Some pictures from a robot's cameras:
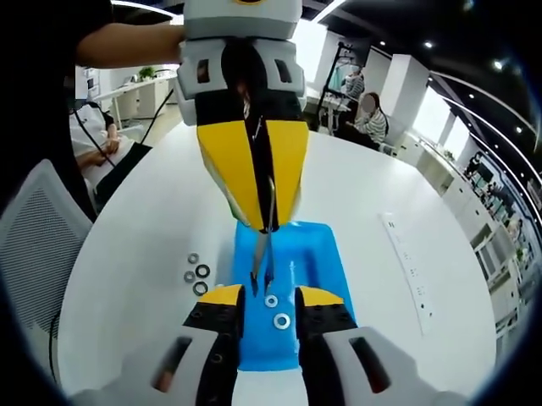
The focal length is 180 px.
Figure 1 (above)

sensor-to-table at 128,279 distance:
16.2 centimetres
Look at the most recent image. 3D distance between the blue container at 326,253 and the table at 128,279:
26.5 centimetres
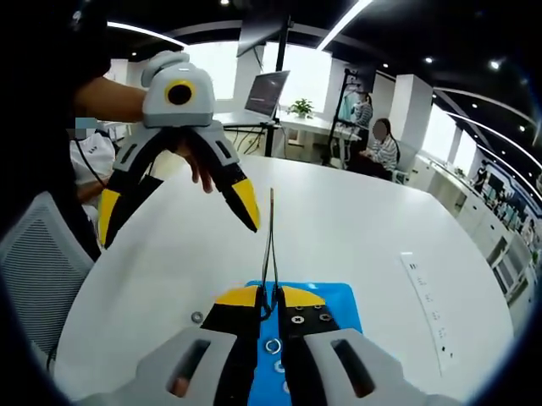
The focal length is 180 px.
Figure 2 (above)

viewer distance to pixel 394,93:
274.7 centimetres
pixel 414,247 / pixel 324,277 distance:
28.1 centimetres
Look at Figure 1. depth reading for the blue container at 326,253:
21.9 centimetres
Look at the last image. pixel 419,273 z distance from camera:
25.8 centimetres
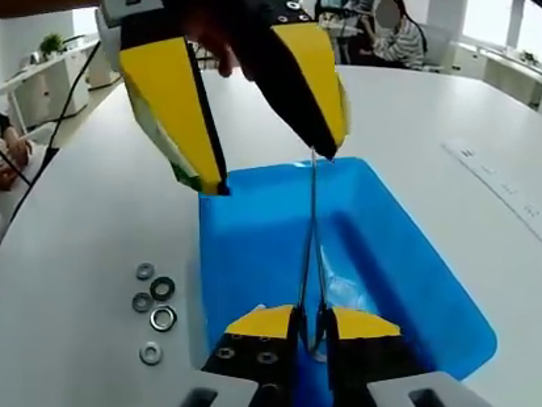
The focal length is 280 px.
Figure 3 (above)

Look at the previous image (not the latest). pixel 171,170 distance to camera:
207.7 centimetres
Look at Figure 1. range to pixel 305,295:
8.9 centimetres
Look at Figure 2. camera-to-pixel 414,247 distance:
32.5 centimetres
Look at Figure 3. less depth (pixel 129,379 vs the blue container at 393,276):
pixel 129,379
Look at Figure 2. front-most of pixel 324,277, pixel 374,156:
pixel 324,277
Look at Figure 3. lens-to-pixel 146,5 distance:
7.1 centimetres
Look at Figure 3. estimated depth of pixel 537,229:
19.2 centimetres
